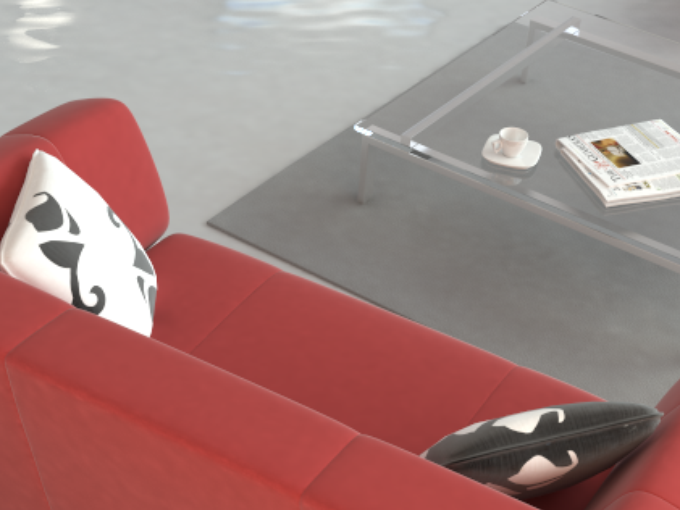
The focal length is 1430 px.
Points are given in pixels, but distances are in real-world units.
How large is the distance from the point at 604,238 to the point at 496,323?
0.36 meters

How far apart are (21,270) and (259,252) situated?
4.37ft

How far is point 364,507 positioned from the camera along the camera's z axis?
7.11 ft

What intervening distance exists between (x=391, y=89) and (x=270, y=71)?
41cm

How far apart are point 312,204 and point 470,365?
4.22 feet

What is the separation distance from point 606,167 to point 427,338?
1.01 metres

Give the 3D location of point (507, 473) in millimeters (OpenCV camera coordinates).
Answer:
(278, 362, 2352)

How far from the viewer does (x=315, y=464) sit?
7.37 ft

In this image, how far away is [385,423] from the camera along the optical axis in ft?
9.38

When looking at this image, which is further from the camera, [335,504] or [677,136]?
[677,136]

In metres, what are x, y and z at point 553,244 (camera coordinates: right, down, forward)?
(0.61, -0.03, 4.10)

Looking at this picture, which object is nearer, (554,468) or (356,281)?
(554,468)

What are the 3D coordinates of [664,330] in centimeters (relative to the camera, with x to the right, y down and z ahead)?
(86, 20, 379)

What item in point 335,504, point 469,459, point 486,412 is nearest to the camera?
point 335,504

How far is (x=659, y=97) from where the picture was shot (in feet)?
14.0

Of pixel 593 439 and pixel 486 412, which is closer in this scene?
pixel 593 439

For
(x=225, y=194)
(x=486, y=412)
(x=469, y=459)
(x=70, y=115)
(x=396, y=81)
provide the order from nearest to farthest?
(x=469, y=459) → (x=486, y=412) → (x=70, y=115) → (x=225, y=194) → (x=396, y=81)

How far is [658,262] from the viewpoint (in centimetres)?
368

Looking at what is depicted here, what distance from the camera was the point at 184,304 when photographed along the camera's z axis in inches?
123

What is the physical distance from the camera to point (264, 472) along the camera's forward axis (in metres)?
2.22

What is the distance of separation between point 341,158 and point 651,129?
94cm

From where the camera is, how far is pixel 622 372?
3637mm

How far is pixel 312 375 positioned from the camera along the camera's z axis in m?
2.96
